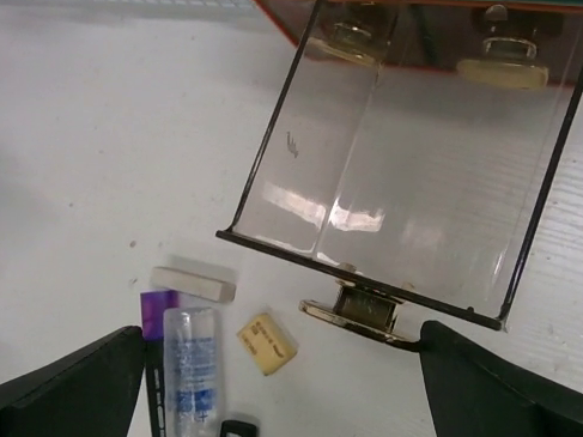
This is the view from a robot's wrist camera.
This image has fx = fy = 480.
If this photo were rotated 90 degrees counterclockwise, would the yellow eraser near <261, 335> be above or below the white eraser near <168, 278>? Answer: above
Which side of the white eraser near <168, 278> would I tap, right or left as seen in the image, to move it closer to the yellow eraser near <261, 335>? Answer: left
